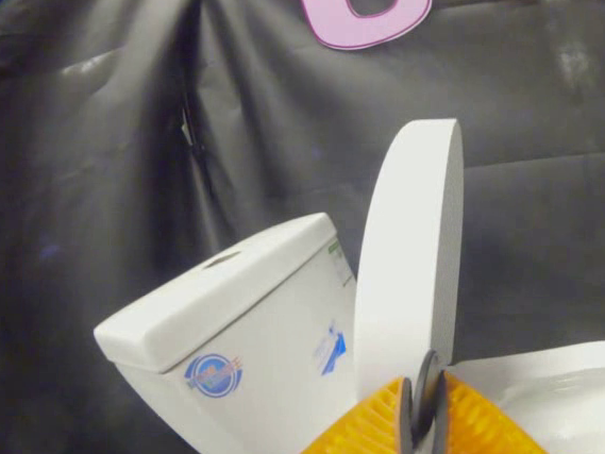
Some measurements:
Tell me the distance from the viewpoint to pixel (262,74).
About 76 centimetres.
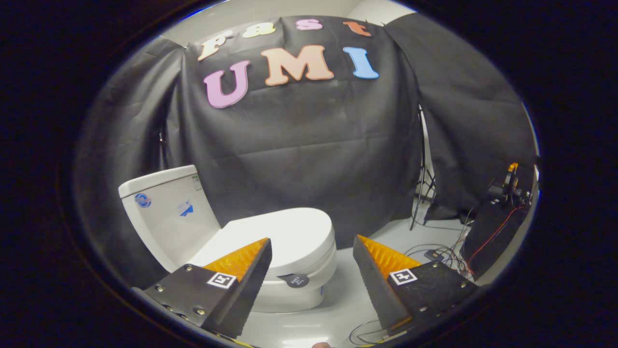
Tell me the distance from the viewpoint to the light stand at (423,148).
About 82 centimetres.
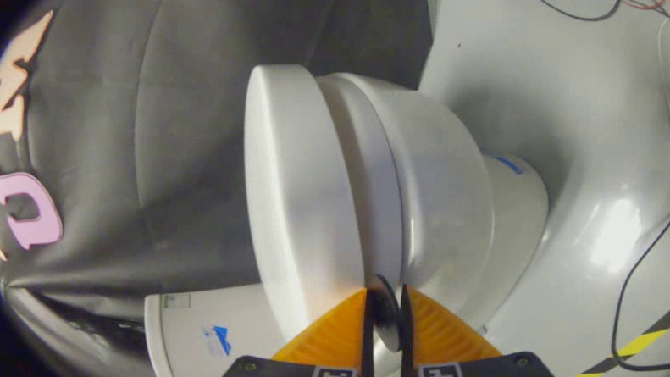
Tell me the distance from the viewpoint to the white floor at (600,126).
About 26 centimetres.
